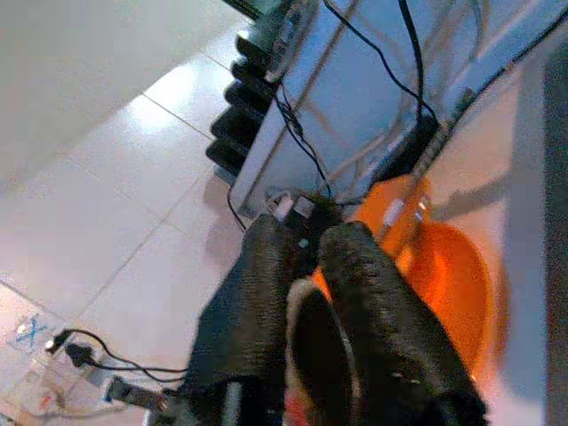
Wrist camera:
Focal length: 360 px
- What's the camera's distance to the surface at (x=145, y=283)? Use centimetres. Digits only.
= 75.6
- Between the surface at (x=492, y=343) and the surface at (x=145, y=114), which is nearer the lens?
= surface at (x=492, y=343)
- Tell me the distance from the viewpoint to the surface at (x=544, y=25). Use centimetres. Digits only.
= 37.2
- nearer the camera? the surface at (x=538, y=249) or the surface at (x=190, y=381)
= surface at (x=190, y=381)
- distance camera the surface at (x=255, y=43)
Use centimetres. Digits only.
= 59.1
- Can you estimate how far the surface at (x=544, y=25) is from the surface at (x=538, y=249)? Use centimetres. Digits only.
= 28.8
